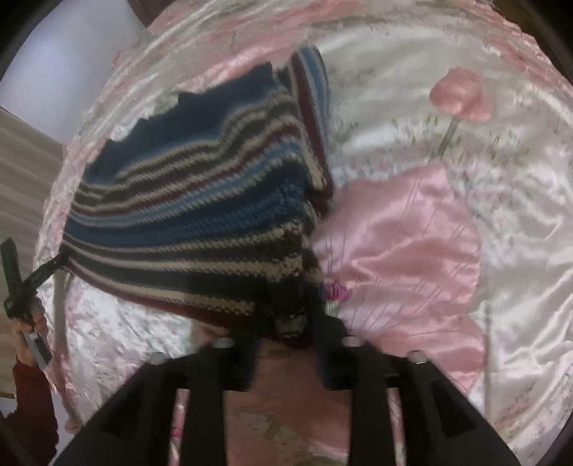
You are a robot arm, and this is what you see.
1. closest to cam between the surface at (x=357, y=238) and the surface at (x=212, y=175)?
a: the surface at (x=212, y=175) b: the surface at (x=357, y=238)
b
2. What distance separates the surface at (x=212, y=175) from the surface at (x=357, y=238)?
a: 839 millimetres b: 129 millimetres c: 450 millimetres d: 241 millimetres
b
3. Hey, which is nearer the camera, the surface at (x=173, y=366) or the surface at (x=245, y=286)?
a: the surface at (x=173, y=366) b: the surface at (x=245, y=286)
a
4. What's the depth to the surface at (x=319, y=392)?
a: 102 millimetres b: 58 millimetres
a
5. 54 millimetres — is the surface at (x=284, y=246) closer than that to the camera?
a: Yes b: No
b
6. What is the distance between the camera and the surface at (x=129, y=318)?
a: 281 millimetres b: 191 millimetres c: 130 millimetres
b
